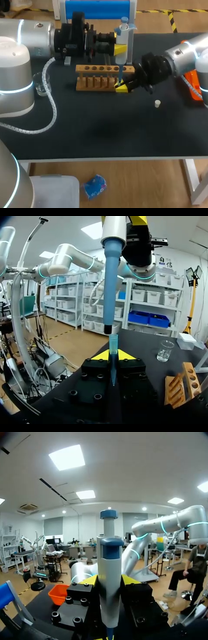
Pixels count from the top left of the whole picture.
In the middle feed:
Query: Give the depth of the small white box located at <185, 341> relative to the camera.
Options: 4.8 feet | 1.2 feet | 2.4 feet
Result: 1.2 feet
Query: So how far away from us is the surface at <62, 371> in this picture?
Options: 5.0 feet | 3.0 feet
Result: 3.0 feet
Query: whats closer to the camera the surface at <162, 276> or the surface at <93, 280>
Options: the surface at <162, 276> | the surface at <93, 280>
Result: the surface at <162, 276>
